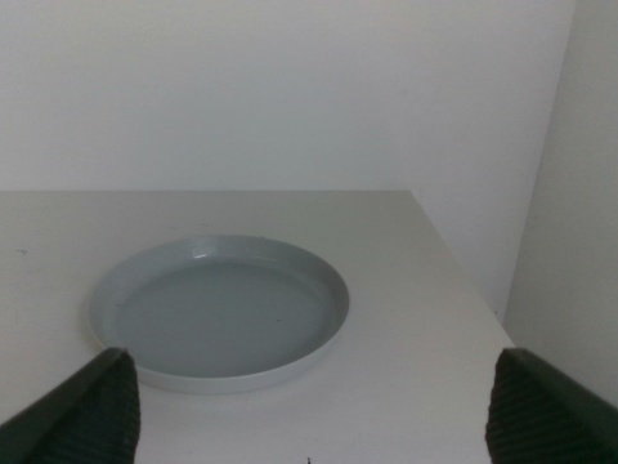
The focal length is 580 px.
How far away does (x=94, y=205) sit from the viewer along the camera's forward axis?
1.960ft

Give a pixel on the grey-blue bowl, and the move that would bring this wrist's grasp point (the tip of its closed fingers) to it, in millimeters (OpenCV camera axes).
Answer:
(219, 309), offset (-68, 26, 313)

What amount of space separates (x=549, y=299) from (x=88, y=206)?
19.78 inches

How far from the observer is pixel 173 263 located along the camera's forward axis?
18.95 inches

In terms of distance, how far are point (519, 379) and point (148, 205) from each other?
21.24 inches

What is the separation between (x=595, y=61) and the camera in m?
0.564

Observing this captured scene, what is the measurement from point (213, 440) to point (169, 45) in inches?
15.48

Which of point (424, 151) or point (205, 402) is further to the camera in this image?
point (424, 151)

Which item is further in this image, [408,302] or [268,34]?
[268,34]

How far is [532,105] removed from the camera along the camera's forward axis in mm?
637

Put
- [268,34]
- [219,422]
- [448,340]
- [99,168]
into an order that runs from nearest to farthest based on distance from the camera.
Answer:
[219,422]
[448,340]
[268,34]
[99,168]

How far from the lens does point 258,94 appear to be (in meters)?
0.596

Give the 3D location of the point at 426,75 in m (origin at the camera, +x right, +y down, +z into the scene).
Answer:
(0.121, -0.161, 0.608)

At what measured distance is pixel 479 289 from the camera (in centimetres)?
74.2

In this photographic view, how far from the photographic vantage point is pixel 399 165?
65.1 centimetres

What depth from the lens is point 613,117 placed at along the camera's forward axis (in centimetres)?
53.7

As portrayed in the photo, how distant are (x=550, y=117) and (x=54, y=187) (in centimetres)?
54.1

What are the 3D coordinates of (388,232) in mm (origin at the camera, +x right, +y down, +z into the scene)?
(77, 1, 569)
